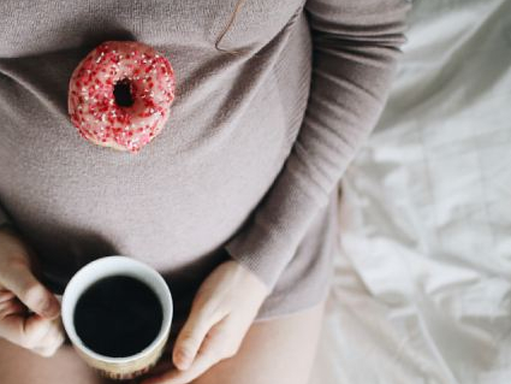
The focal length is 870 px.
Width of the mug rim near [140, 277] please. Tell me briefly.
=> The real width of the mug rim near [140, 277] is roughly 85 mm.
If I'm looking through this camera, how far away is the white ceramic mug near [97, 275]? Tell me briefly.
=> The camera sees the white ceramic mug near [97, 275] at a depth of 673 mm.
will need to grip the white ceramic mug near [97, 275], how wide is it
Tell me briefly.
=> The true width of the white ceramic mug near [97, 275] is 83 mm.
